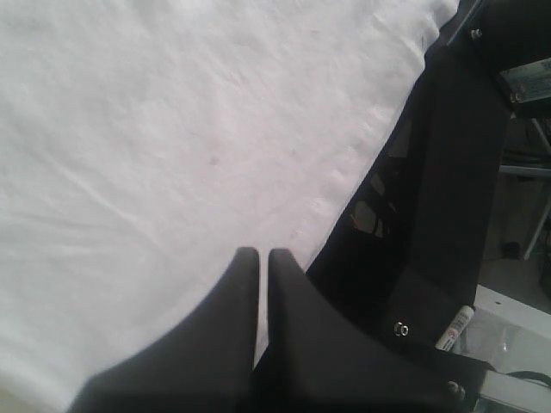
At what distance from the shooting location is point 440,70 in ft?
1.17

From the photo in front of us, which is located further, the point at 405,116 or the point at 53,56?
the point at 405,116

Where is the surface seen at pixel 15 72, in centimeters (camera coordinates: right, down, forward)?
(-12.3, -5.5, 20.5)

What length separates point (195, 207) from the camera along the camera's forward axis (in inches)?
9.85

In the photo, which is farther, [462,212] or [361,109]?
[462,212]

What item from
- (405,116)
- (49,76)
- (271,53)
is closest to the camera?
(49,76)

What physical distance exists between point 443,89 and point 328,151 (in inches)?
5.06

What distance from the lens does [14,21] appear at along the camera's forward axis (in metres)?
0.20

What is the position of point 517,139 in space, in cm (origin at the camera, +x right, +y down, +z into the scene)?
(25.5, -5.0, 44.7)

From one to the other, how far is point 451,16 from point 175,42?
0.26 m

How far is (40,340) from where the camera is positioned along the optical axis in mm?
206

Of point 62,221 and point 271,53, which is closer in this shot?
point 62,221

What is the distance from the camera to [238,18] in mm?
271

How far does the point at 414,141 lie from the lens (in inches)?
14.94

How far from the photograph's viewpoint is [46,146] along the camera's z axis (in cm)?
21.1

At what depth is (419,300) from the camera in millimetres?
420

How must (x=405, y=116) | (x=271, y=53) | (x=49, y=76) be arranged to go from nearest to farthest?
(x=49, y=76) < (x=271, y=53) < (x=405, y=116)

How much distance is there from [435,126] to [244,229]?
20.2cm

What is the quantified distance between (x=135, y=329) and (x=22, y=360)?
52 millimetres

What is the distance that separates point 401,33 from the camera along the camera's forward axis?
34.6cm

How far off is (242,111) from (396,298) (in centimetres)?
24.5

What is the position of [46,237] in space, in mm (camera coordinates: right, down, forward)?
(-111, 24, 210)

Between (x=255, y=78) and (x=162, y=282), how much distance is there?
13.9 centimetres
